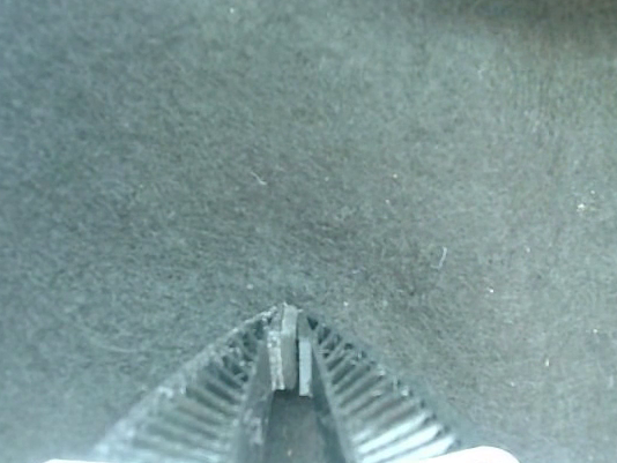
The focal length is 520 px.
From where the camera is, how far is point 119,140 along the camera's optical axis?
0.407ft

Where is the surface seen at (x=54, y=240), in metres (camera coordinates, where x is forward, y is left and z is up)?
(0.126, 0.060, -0.002)

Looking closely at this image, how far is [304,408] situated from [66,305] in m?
0.063

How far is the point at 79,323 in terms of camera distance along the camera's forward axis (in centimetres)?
12.8

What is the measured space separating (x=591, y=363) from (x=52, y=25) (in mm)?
155

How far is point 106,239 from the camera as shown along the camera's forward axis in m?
0.126

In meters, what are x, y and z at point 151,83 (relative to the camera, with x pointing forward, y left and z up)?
(0.123, 0.036, 0.034)

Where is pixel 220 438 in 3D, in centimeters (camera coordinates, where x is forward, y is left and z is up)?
(9.5, 1.6, -3.7)

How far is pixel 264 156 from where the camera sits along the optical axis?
0.126 metres

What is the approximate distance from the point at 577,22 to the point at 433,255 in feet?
0.224

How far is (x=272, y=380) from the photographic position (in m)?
0.119

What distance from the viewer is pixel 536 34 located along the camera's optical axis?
0.129 meters

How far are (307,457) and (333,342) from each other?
0.114ft

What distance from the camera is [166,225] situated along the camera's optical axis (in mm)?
127

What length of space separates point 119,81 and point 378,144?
62 mm

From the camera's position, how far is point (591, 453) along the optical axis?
138mm

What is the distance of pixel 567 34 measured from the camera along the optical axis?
130 millimetres

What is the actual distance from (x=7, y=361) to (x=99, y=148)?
2.20 inches
